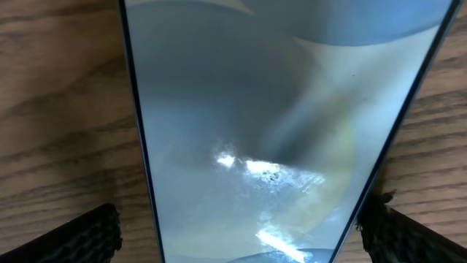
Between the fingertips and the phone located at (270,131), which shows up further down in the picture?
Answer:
The fingertips are further down in the picture.
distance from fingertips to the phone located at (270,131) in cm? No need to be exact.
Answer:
The straight-line distance between the gripper tips and the phone located at (270,131) is 4 cm.
